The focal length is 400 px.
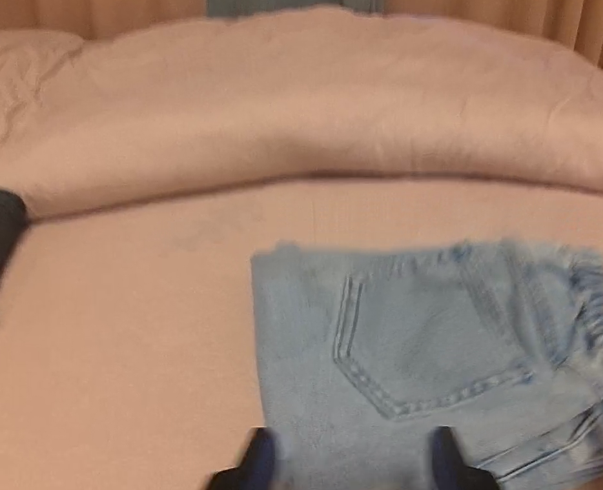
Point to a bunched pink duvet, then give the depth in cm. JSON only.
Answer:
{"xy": [360, 118], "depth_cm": 36.1}

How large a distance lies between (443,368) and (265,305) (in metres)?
0.104

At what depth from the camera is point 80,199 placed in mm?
358

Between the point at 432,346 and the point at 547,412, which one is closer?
the point at 547,412

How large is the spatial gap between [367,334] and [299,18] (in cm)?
81.9

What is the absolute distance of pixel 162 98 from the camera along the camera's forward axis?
380 millimetres

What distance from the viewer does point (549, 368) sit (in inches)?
6.47

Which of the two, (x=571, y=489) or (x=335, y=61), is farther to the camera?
(x=335, y=61)

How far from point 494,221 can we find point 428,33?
1.842ft

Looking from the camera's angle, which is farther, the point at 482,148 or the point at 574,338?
the point at 482,148

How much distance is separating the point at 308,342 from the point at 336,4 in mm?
1031

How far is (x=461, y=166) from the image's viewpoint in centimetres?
35.8

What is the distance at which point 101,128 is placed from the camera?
0.366 m

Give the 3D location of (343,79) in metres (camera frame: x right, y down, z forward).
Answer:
(0.038, -0.172, 0.387)

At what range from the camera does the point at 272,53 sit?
0.537 meters

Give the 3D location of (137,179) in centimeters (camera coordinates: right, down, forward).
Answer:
(-15.7, -6.8, 36.1)

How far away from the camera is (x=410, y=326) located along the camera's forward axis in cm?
19.8

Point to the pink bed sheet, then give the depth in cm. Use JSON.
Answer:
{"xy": [102, 408], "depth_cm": 18.4}

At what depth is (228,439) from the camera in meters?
0.170
